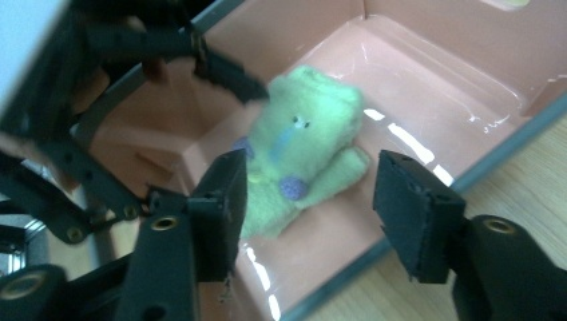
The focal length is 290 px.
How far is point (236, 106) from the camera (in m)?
0.266
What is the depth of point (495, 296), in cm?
5.2
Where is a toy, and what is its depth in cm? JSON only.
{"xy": [301, 143], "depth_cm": 17.7}
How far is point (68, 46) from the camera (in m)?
0.113
